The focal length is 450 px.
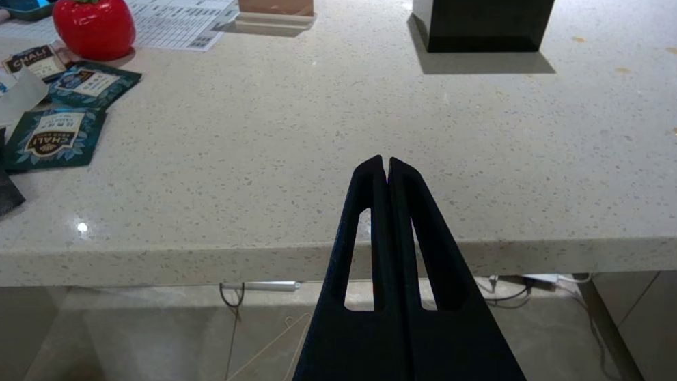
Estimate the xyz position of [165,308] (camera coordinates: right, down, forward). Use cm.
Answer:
(-50.0, 34.2, 128.9)

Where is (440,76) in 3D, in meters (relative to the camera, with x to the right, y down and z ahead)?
(0.113, -0.127, 0.491)

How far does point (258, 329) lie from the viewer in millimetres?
1234

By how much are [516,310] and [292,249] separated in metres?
1.113

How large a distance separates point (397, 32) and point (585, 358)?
40.67 inches

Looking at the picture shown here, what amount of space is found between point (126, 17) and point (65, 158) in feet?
0.678

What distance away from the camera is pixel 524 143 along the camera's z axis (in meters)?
0.399

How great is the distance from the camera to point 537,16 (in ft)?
1.635

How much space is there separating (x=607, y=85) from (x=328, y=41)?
0.324 meters

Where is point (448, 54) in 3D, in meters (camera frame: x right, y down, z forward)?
(0.132, -0.163, 0.530)

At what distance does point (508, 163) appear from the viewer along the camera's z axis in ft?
1.244

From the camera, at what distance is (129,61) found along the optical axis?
52.6cm

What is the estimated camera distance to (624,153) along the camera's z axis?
0.384 m

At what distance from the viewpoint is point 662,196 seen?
0.344m

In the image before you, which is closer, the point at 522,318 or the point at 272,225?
the point at 272,225

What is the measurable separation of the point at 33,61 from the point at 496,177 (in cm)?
51.5

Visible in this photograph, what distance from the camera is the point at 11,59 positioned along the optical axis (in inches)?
20.29

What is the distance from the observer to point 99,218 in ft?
1.119

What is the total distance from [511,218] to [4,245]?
37.4 centimetres

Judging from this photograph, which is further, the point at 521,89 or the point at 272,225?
the point at 521,89

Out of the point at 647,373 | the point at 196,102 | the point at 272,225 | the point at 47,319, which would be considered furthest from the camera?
the point at 47,319

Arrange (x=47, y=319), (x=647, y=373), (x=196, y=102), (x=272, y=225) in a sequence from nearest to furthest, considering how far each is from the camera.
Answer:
(x=272, y=225) → (x=196, y=102) → (x=647, y=373) → (x=47, y=319)

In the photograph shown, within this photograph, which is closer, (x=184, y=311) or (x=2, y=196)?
(x=2, y=196)
